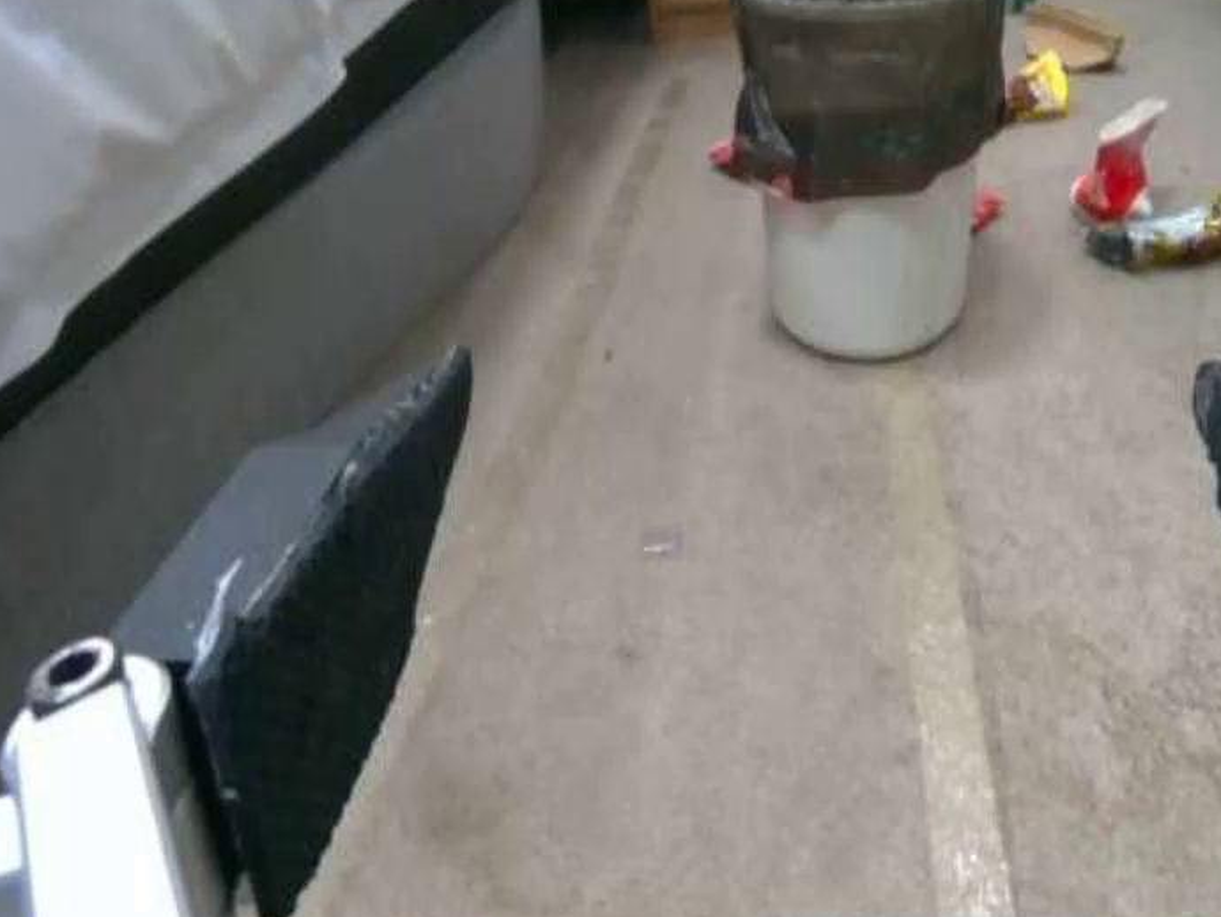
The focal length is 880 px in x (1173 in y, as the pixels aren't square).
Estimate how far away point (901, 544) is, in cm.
65.3
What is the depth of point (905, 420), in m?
0.77
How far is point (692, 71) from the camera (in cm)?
160.3
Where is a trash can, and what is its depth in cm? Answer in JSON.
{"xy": [867, 29], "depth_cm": 70.5}
